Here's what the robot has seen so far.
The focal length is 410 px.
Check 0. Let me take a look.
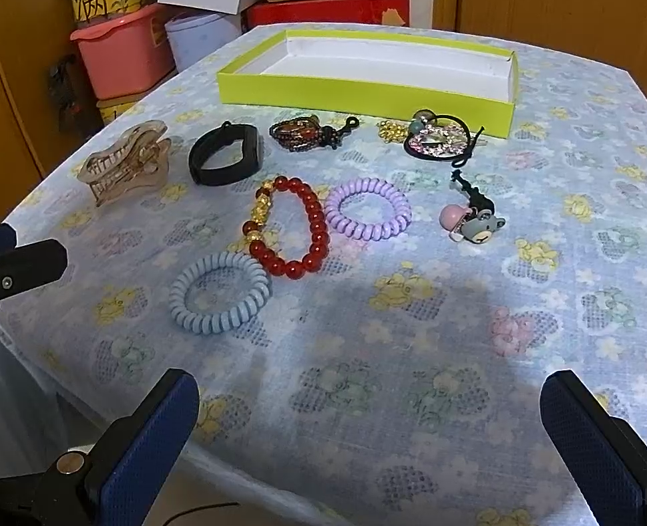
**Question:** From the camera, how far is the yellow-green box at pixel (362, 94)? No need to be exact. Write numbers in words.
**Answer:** Thirty-two centimetres

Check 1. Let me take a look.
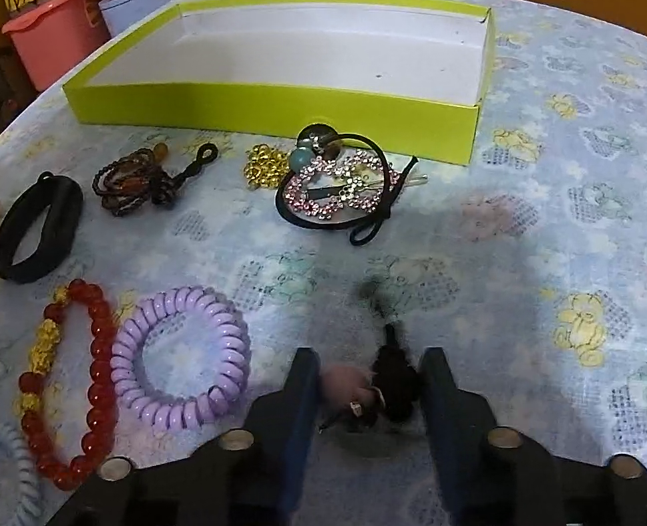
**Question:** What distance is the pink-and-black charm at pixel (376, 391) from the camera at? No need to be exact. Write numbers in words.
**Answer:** Eleven centimetres

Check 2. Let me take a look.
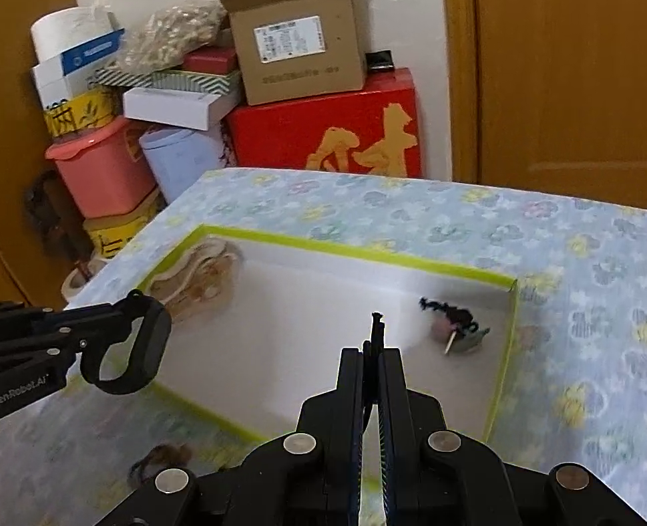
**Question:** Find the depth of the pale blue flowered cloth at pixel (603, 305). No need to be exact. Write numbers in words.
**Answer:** Twenty-five centimetres

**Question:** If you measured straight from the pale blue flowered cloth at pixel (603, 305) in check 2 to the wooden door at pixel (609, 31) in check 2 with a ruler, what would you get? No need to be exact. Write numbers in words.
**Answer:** Eighty-one centimetres

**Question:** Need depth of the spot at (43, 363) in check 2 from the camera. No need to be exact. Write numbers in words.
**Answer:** Fifteen centimetres

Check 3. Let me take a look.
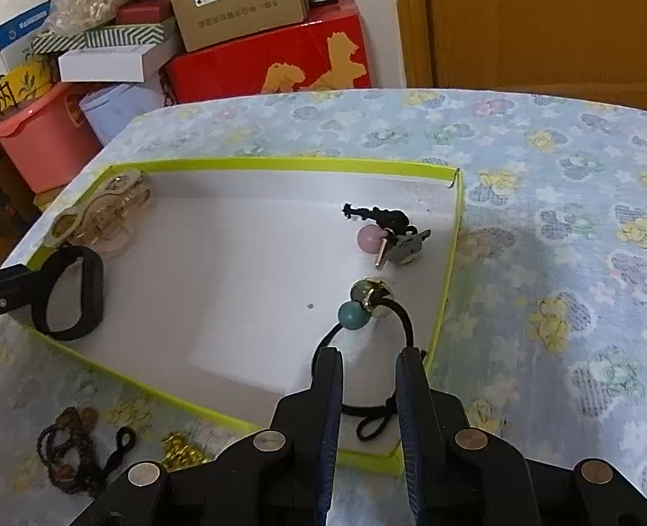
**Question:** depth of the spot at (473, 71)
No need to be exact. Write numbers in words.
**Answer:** Eighty-three centimetres

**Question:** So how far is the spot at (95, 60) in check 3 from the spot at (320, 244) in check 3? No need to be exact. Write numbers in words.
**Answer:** Sixty-nine centimetres

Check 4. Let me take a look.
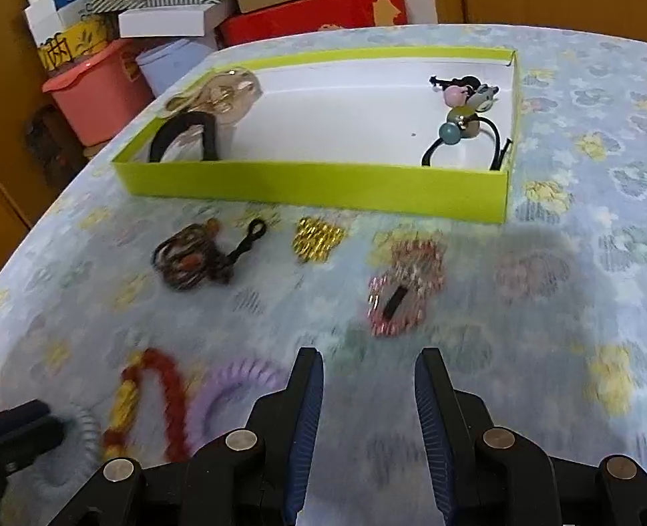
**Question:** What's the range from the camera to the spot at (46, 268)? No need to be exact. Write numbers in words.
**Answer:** Twenty-seven centimetres

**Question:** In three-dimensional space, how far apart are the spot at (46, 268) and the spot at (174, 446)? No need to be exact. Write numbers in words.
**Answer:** Twenty-one centimetres

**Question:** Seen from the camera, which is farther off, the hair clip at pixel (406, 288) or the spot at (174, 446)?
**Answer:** The hair clip at pixel (406, 288)

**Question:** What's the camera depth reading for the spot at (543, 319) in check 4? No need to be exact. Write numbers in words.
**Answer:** Fifteen centimetres

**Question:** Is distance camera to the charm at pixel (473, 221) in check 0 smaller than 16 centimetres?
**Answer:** No

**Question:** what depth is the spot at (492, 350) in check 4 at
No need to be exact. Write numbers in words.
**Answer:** Fifteen centimetres

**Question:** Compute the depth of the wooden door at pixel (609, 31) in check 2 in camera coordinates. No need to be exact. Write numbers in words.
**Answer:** Sixty-five centimetres

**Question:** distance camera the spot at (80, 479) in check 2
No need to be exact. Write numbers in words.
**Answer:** Twenty-two centimetres

